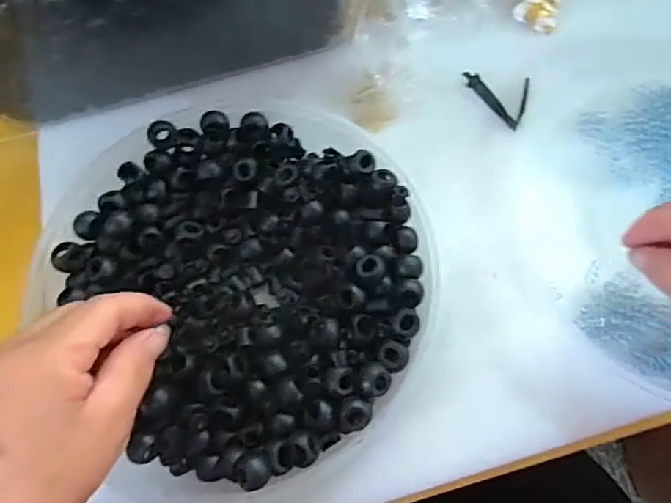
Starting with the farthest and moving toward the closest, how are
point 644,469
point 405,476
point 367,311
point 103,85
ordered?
point 644,469, point 103,85, point 405,476, point 367,311

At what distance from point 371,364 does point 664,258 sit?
0.168 m

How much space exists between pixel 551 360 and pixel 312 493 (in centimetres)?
16.5

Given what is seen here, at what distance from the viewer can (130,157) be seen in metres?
0.357

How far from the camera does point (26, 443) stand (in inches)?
8.54

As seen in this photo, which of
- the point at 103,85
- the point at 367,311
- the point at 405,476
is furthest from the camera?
the point at 103,85

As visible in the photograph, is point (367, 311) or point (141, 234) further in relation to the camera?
point (141, 234)

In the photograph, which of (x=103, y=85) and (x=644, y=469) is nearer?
(x=103, y=85)

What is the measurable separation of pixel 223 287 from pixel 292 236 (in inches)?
2.08

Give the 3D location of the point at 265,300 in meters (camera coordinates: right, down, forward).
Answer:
(-0.041, 0.029, 0.341)

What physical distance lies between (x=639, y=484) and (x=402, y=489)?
65.1 cm

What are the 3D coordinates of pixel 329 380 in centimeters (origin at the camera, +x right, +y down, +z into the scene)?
(-0.1, 6.7, 29.1)

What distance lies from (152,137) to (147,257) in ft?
0.245

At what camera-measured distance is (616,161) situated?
1.161 feet

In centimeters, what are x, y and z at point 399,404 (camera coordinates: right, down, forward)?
(4.3, 9.7, 34.9)

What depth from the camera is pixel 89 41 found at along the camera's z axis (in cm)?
33.8

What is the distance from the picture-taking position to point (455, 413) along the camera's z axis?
34.1cm

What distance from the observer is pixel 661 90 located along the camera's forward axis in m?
0.366

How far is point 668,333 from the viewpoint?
1.029 ft

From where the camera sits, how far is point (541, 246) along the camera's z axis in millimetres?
335

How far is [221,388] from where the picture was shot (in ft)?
1.003

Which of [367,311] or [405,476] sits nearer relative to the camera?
[367,311]

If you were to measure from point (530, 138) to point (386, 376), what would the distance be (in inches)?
7.68
